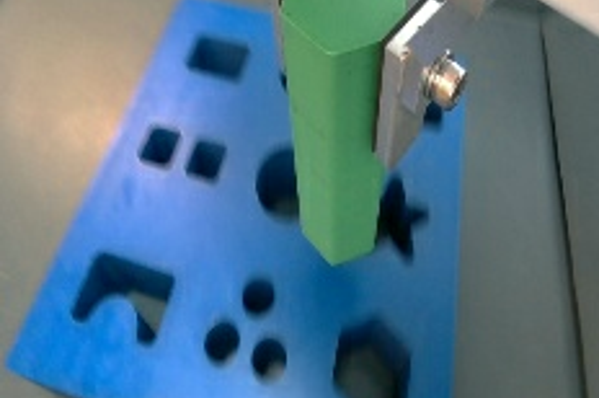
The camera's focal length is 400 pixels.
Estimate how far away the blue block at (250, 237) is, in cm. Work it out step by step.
Physical size ≈ 22.2 cm
Endpoints: (99, 179), (454, 315)
Size in pixels = sqrt((454 - 99)^2 + (315 - 179)^2) = 380 px
Depth = focal length * physical size / size in pixels = 400 * 22.2 / 380 = 23.4 cm
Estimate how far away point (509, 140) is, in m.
0.338
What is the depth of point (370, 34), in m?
0.109
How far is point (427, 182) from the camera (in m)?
0.259
